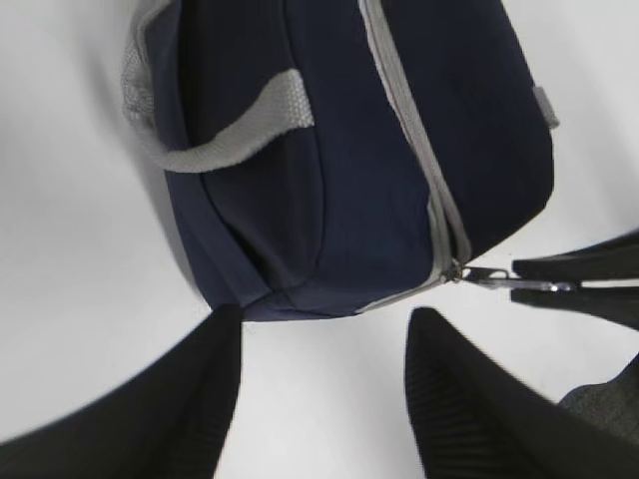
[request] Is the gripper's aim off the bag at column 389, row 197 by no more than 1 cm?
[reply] No.
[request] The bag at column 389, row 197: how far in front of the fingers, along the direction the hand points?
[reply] About 7.8 cm.
